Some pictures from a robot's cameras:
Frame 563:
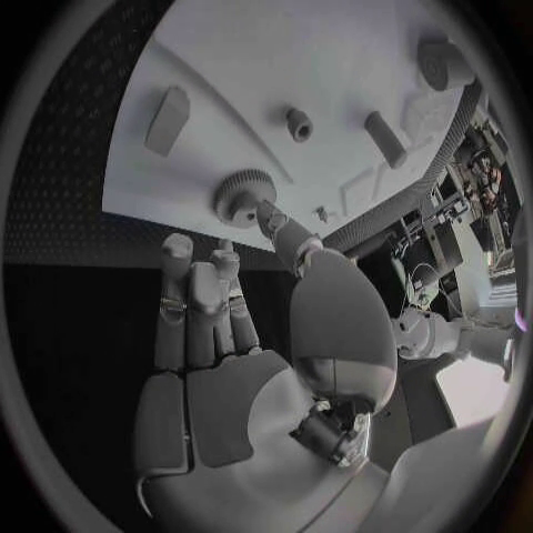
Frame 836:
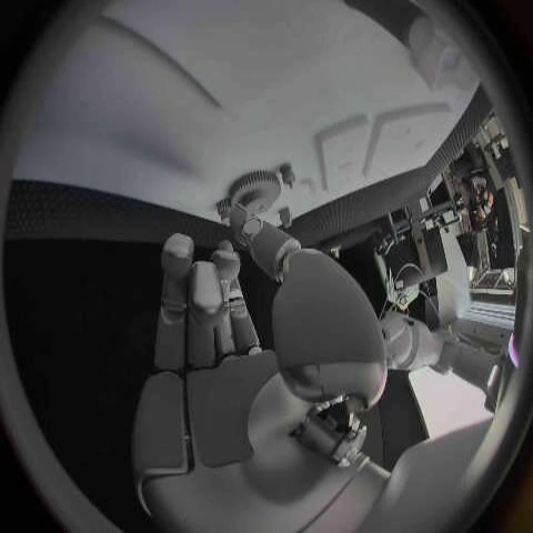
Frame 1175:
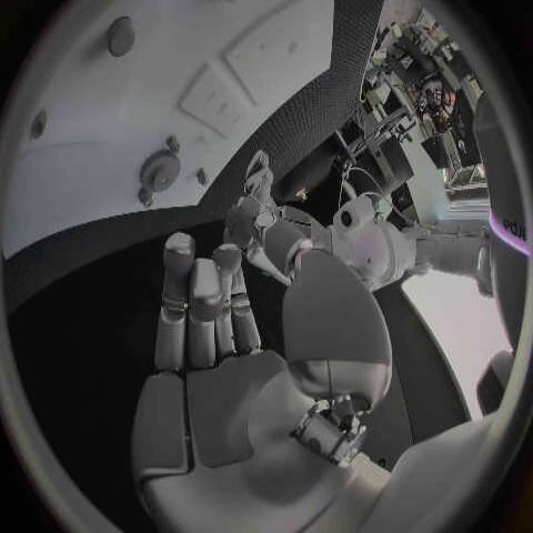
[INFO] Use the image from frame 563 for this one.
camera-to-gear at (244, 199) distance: 0.120m
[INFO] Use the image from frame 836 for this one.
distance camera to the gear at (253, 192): 0.150m
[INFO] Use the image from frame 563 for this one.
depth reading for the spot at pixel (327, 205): 0.211m
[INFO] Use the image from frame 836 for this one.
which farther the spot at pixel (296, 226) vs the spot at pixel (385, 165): the spot at pixel (296, 226)
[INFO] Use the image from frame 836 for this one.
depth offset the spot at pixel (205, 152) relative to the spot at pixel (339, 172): -0.061m
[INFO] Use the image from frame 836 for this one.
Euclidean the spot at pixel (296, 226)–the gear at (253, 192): 0.237m
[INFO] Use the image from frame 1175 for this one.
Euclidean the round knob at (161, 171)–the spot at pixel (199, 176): 0.093m
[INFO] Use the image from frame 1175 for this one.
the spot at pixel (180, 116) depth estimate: 0.128m
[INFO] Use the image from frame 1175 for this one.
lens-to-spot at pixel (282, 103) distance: 0.212m
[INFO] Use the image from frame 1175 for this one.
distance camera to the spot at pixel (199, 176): 0.243m
